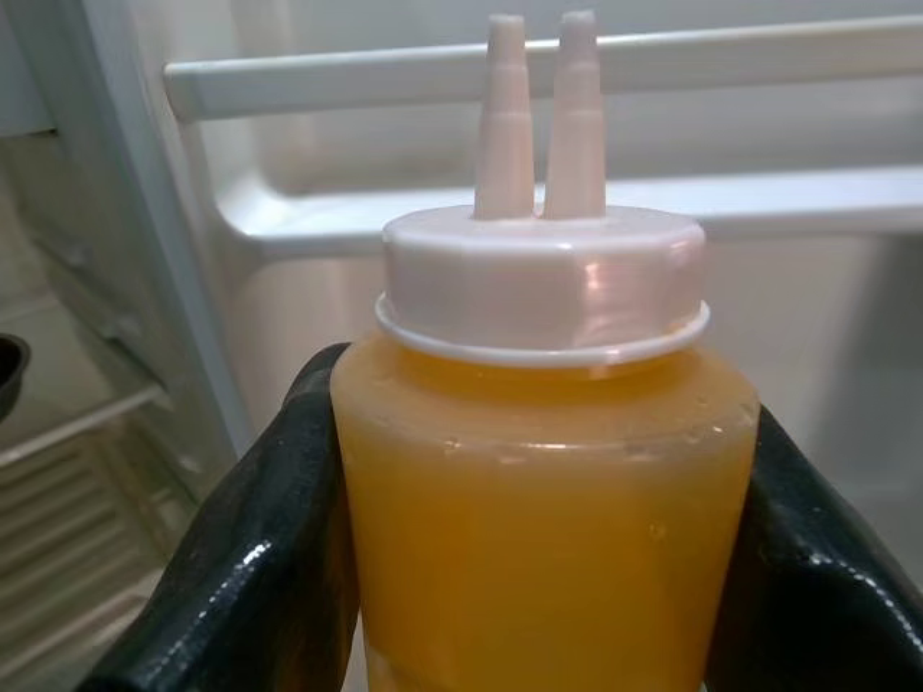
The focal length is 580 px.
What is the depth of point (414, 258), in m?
0.058
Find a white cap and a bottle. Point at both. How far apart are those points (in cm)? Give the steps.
White cap: at (587, 284), depth ≈ 5.4 cm
Bottle: at (545, 447), depth ≈ 5.2 cm
Difference in the image plane ≈ 1.6 cm
Depth difference = 5.4 - 5.2 = 0.2 cm
Straight-line distance = sqrt(difference in the image plane^2 + depth difference^2) = sqrt(1.6^2 + 0.2^2) = 1.6 cm
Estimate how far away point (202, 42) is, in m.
0.154
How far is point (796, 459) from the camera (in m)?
0.062
